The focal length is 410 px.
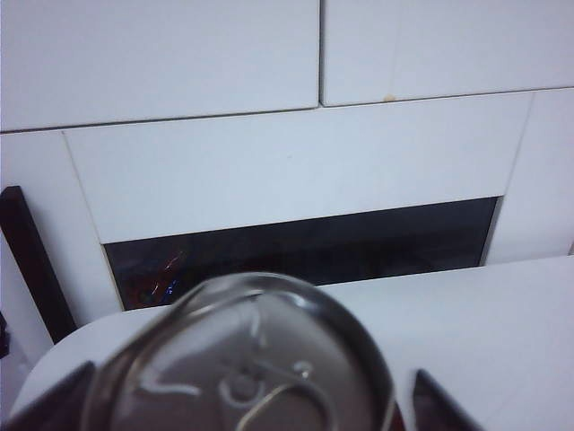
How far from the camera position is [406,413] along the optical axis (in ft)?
0.626

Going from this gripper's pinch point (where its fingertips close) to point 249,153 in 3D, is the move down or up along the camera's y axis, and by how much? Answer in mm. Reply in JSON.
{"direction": "up", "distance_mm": 70}

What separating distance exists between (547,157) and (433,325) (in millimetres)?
127

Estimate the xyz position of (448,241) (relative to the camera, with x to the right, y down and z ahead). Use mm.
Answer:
(107, 19, 280)

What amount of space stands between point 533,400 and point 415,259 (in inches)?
4.35

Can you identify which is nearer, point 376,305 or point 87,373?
point 87,373

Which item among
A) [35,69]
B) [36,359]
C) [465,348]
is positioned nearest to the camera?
[35,69]

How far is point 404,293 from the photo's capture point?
0.260m

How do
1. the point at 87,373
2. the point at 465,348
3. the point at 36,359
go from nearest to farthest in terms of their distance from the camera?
the point at 87,373 < the point at 465,348 < the point at 36,359

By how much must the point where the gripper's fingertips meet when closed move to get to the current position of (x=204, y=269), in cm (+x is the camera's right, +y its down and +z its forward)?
(-4.6, -0.2, 16.2)

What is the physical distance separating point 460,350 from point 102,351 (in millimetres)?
193

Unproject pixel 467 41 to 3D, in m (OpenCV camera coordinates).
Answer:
(0.089, -0.087, 0.208)

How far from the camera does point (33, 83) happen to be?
0.183 meters

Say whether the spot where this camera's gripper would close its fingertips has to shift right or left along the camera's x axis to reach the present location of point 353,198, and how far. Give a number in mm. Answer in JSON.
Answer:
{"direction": "right", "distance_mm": 46}

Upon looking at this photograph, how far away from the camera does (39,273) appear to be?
223 millimetres

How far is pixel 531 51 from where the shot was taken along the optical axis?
217mm

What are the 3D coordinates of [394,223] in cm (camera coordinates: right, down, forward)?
(6.6, 0.6, 26.4)

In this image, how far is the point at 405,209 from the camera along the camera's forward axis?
0.854 ft

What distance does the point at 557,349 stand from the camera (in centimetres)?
22.1

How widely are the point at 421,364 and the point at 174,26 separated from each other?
0.203 metres

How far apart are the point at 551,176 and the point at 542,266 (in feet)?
0.211

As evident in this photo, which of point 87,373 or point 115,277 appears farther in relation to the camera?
point 115,277

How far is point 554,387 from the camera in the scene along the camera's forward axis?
0.201m

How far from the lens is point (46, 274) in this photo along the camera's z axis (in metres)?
0.224

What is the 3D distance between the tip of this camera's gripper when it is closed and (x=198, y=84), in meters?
0.145

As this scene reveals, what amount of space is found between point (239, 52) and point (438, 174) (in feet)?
0.449

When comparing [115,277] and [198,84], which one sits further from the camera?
[115,277]
